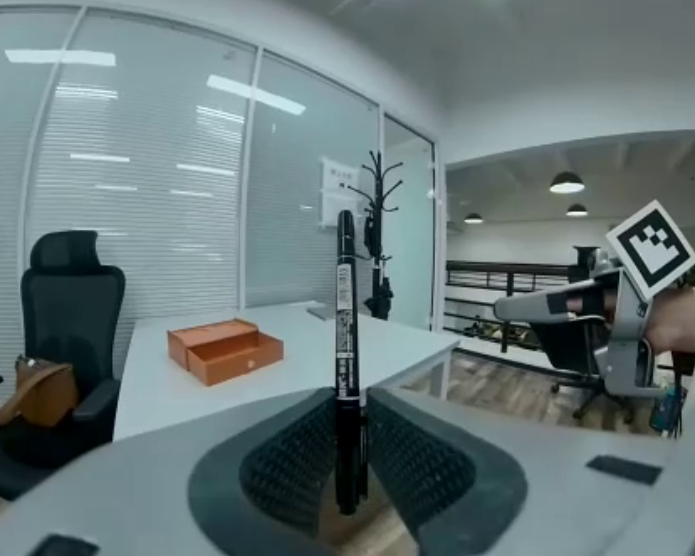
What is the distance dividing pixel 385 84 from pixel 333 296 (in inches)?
80.89

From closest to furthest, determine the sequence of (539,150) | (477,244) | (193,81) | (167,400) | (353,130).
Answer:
(167,400) < (193,81) < (353,130) < (539,150) < (477,244)

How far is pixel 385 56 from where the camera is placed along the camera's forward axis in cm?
203.1

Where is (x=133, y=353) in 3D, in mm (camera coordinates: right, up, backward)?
(-672, -245, -649)

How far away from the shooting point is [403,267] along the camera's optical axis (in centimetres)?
244.3

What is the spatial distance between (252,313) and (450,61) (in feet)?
12.410

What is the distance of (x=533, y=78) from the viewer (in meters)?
1.902

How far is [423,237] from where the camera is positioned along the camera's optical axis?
2628 millimetres

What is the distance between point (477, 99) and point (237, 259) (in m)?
3.153

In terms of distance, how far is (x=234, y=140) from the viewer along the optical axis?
4.127 ft

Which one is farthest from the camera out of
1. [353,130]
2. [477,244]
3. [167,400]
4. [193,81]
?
[477,244]

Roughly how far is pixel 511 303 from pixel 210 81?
172.6 centimetres

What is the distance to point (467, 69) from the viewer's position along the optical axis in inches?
95.93

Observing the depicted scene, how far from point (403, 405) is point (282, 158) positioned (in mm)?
1648

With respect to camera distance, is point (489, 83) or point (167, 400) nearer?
point (167, 400)

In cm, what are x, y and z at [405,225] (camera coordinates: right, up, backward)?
(56.9, 51.0, -241.9)

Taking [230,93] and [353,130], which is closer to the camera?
[230,93]

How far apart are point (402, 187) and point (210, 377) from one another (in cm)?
228.9

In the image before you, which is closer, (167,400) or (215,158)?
(167,400)

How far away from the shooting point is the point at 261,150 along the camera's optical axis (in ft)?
4.501

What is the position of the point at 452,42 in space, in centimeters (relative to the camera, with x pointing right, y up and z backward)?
(128.4, 286.6, -225.9)

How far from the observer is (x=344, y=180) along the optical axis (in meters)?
1.791

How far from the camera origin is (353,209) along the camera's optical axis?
6.116 feet
